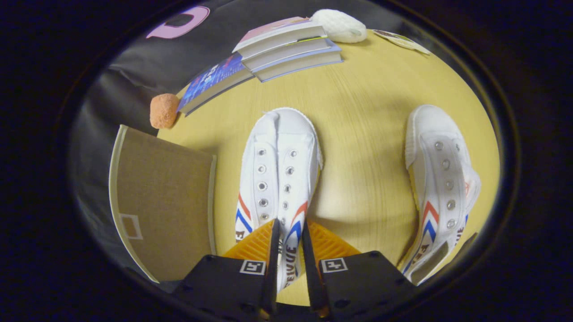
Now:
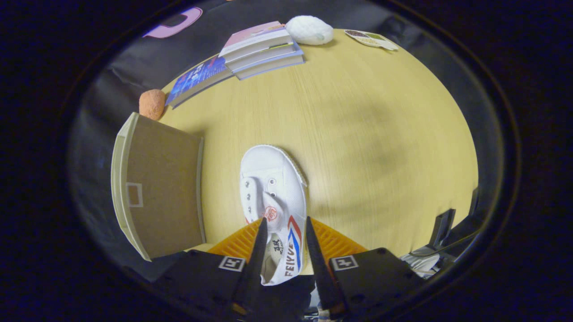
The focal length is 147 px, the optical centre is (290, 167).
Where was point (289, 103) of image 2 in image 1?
[331, 112]
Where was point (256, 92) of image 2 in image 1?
[284, 97]
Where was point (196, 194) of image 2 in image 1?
[208, 224]
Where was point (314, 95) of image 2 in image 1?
[363, 103]
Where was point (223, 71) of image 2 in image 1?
[240, 71]
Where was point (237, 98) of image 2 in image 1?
[259, 104]
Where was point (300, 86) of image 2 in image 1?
[343, 90]
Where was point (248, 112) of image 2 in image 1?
hidden
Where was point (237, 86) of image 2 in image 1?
[258, 90]
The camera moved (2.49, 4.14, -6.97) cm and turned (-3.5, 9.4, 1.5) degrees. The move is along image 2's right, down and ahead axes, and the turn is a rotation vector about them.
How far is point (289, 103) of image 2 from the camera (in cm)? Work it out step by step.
In image 1: (331, 112)
Lens distortion: too large to triangulate
Depth by eye ~ 25.1 cm
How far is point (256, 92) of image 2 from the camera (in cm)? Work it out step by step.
In image 1: (284, 97)
Lens distortion: too large to triangulate
Depth by eye ~ 27.2 cm
